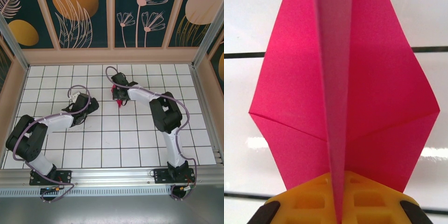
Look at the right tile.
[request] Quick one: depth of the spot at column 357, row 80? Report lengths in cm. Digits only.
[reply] 9.3
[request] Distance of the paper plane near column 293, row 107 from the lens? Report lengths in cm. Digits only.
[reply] 9.3
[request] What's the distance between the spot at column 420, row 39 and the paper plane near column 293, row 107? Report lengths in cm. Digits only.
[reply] 9.1
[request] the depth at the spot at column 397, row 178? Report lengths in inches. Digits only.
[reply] 3.7
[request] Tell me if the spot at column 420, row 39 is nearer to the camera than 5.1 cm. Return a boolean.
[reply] False
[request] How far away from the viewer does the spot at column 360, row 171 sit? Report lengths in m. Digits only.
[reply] 0.090
